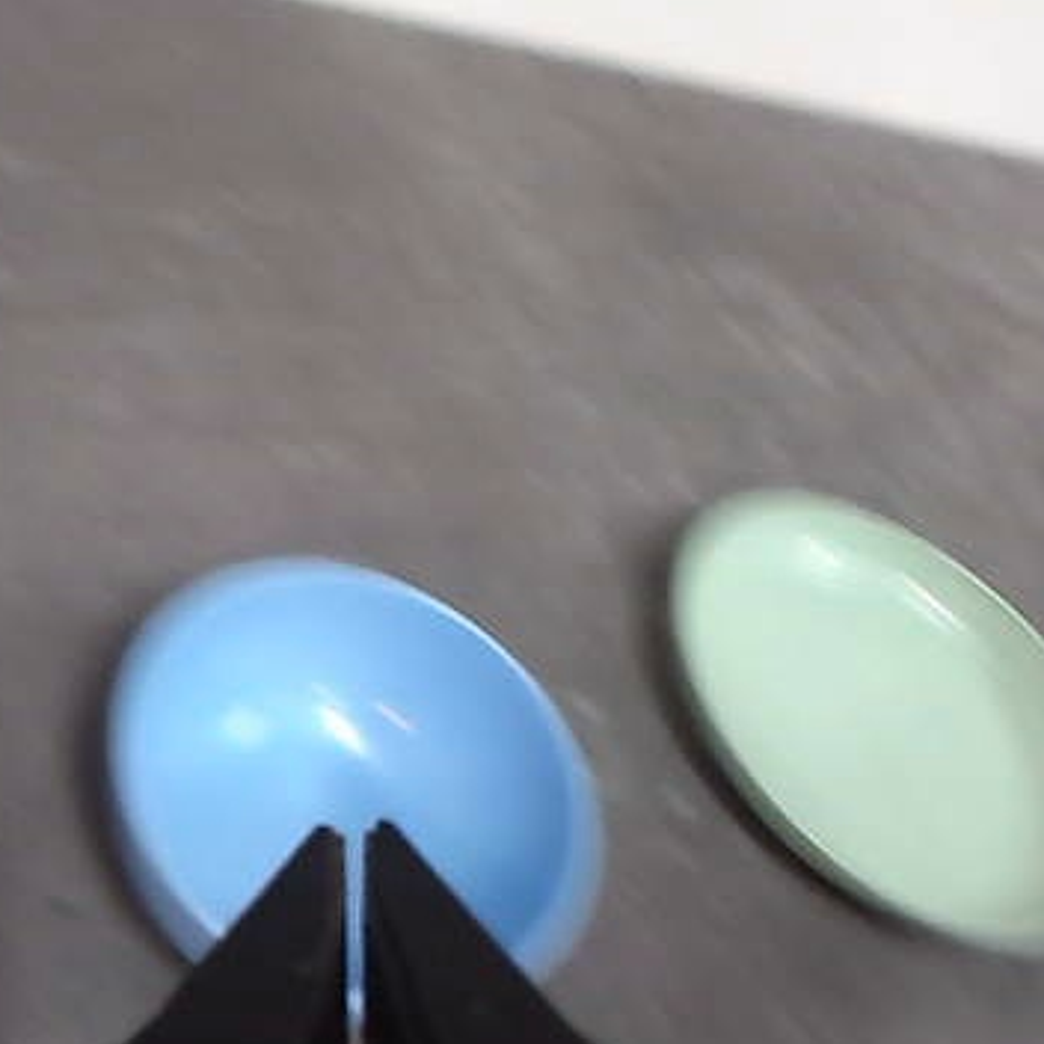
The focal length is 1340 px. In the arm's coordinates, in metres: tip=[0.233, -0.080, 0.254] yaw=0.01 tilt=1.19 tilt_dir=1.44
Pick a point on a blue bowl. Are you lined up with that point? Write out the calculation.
Blue bowl: pixel (351, 763)
Spot straight below the gripper: below the picture
Offset right in the picture ≈ 0.073 m
Offset up in the picture ≈ 0.179 m
Picture right, in the arm's axes = (cos(yaw), sin(yaw)) = (cos(0.01), sin(0.01)) = (1.000, 0.010)
Picture up, in the arm's axes = (-sin(yaw), cos(yaw)) = (-0.010, 1.000)
Move = offset right × picture right + offset up × picture up = 0.073 × (1.000, 0.010) + 0.179 × (-0.010, 1.000) = (0.071, 0.180) m
Goal = tip + move = (0.233, -0.080) + (0.071, 0.180) = (0.304, 0.100) m
Length of the move = √(0.071² + 0.180²) = 0.193 m
Lined up (within 0.02 m)? 0.193 ≥ 0.02, so no
